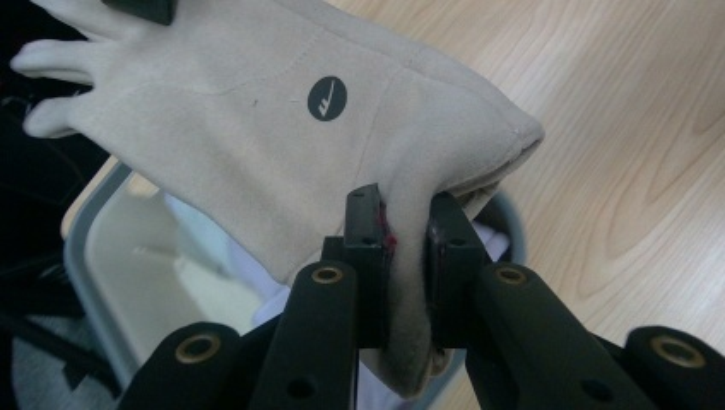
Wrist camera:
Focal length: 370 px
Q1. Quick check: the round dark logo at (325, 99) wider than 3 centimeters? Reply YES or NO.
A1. NO

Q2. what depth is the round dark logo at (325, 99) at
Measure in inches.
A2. 5.2 inches

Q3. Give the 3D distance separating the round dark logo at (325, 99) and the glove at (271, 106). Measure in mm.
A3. 20 millimeters

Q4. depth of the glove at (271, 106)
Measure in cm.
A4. 13.4 centimeters

